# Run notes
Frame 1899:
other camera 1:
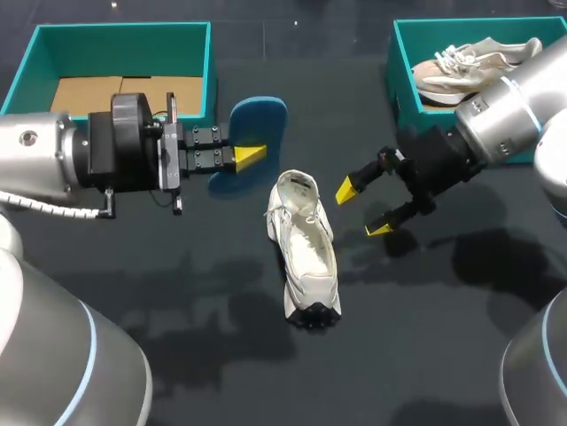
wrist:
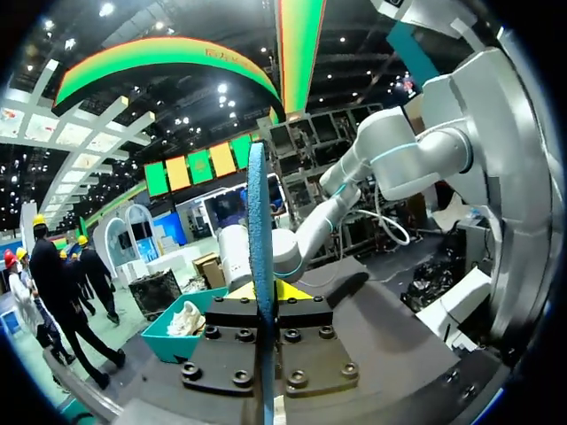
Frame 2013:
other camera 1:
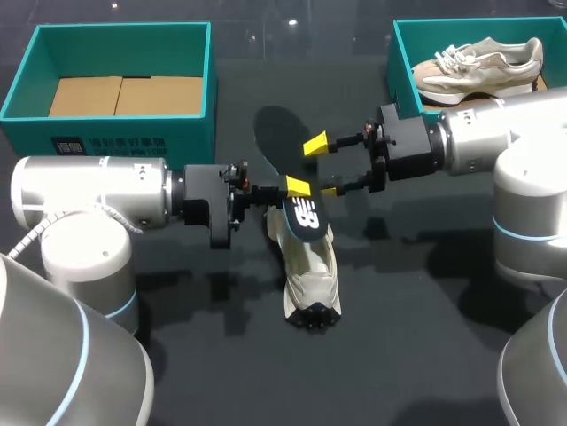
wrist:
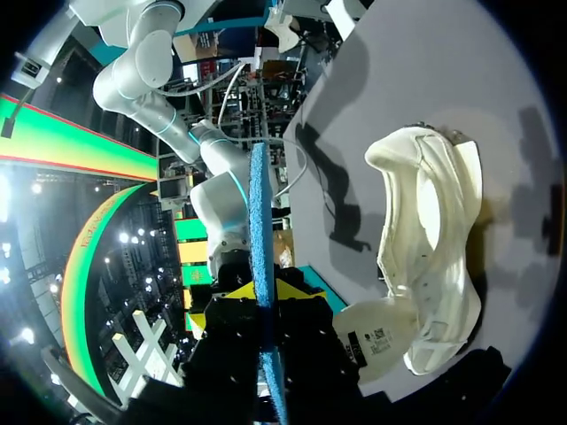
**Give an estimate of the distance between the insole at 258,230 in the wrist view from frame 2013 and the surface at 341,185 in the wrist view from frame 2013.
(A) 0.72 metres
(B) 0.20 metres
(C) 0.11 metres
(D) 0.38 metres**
D

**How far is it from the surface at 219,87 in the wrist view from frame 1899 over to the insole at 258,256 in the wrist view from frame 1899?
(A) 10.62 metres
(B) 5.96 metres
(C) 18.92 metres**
B

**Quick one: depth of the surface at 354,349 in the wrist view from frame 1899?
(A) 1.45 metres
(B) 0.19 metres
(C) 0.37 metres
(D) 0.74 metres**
C

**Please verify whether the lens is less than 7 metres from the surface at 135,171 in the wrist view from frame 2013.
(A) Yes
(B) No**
A

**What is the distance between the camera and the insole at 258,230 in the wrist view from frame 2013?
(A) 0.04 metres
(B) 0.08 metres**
B

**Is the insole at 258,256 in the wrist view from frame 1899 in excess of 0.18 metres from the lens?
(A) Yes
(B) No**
B

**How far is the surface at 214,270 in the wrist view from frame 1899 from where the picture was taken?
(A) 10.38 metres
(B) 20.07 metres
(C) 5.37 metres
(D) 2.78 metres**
D

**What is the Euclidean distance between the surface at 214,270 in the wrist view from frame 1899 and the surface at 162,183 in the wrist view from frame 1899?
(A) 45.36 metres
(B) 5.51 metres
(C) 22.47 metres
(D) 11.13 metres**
B

